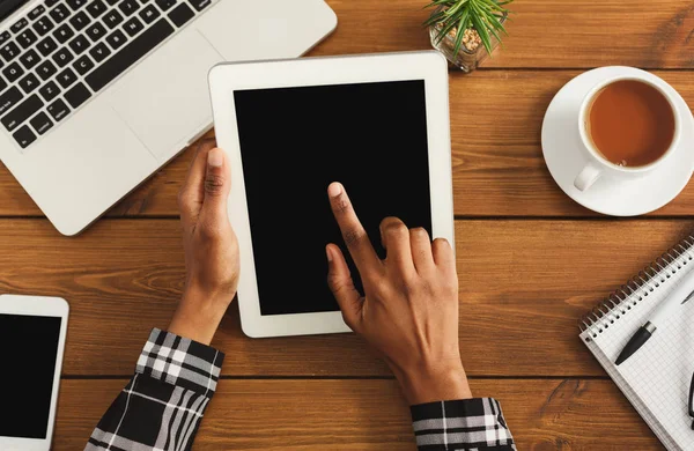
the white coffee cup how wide approx. 7.9 centimetres
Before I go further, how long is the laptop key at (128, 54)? approx. 9.0 centimetres
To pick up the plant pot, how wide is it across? approx. 6.4 centimetres
